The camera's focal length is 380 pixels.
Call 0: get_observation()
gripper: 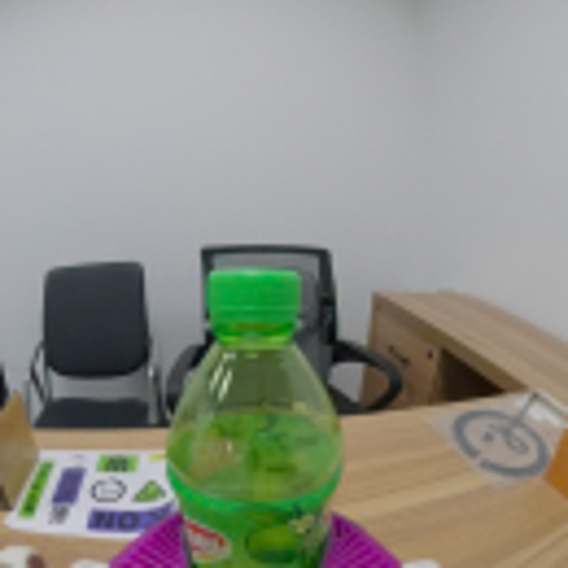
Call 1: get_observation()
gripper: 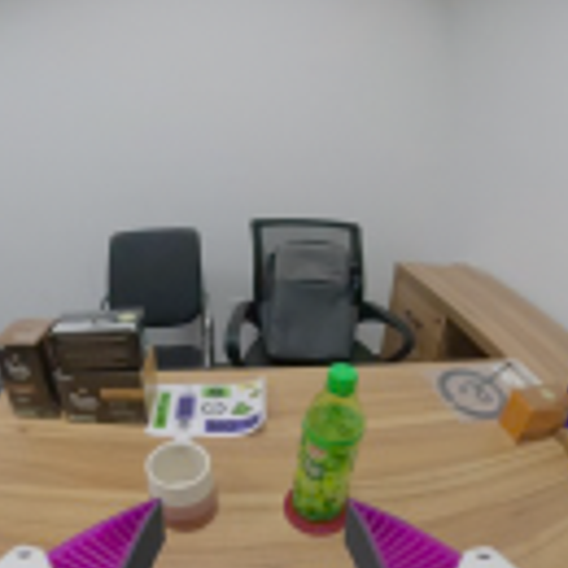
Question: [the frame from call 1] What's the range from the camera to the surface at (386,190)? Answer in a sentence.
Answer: The z-distance from the camera to the surface at (386,190) is 5.9 feet.

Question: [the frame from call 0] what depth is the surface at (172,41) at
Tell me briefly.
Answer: The scene depth at the surface at (172,41) is 4.3 feet.

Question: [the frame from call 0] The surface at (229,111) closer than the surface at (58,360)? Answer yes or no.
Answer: no

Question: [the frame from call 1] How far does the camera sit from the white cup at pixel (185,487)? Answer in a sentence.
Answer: Seen from the camera, the white cup at pixel (185,487) lies at a depth of 1.1 feet.

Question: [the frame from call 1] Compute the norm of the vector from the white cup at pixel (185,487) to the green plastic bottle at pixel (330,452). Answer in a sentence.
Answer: A straight line from the white cup at pixel (185,487) to the green plastic bottle at pixel (330,452) would be 0.5 feet long.

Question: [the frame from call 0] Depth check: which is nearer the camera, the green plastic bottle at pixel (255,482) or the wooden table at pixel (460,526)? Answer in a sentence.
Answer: Depth-wise, of the green plastic bottle at pixel (255,482) and the wooden table at pixel (460,526), the nearer is the green plastic bottle.

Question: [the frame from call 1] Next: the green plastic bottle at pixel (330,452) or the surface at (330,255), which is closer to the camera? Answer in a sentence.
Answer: Between the green plastic bottle at pixel (330,452) and the surface at (330,255), the one closer to the camera is the green plastic bottle at pixel (330,452).

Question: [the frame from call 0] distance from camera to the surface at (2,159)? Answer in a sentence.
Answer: The distance between the lens and the surface at (2,159) is 4.0 feet.

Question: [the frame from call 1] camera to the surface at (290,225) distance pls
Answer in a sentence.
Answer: Seen from the camera, the surface at (290,225) lies at a depth of 4.7 feet.

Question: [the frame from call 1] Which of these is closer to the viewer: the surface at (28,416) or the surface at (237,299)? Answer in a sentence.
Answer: Of the surface at (28,416) and the surface at (237,299), the one in front from the camera's view is the surface at (28,416).

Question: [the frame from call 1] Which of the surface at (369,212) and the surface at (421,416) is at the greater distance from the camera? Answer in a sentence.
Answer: Of the surface at (369,212) and the surface at (421,416), the more remote from the camera is the surface at (369,212).

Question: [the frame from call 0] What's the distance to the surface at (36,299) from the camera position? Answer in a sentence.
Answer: The surface at (36,299) has a depth from the camera of 4.5 feet.

